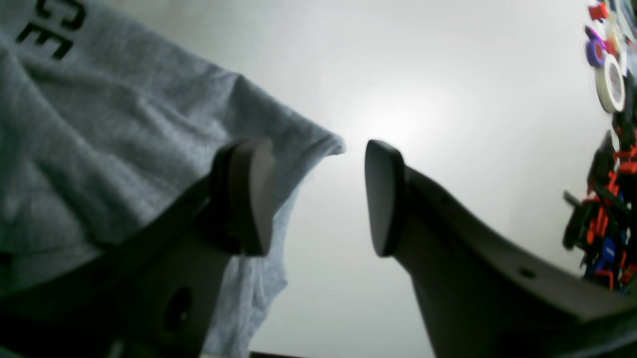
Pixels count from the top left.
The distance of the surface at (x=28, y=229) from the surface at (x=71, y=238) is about 2.2 cm.
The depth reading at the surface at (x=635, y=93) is 53.3 cm.
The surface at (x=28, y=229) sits 15.8 cm from the camera.
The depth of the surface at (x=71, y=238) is 16.7 cm.
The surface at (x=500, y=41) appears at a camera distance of 37.7 cm.
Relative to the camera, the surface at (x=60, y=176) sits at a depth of 16.3 cm.
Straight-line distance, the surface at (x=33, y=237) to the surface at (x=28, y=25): 13.4 cm.
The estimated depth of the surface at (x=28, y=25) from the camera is 16.9 cm.
